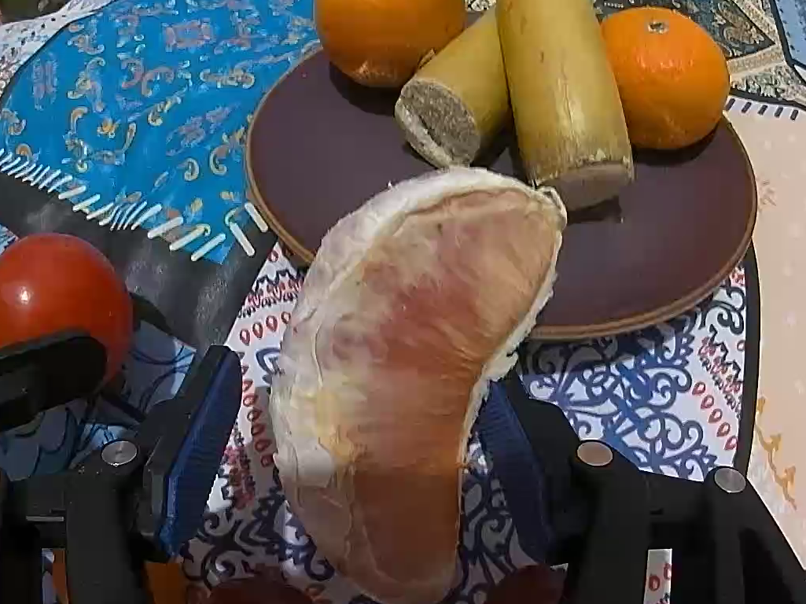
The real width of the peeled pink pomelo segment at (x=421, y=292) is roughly 1.8 inches.
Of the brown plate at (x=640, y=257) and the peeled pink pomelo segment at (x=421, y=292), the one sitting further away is the brown plate.
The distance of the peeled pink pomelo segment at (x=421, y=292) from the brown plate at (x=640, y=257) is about 3.3 inches.
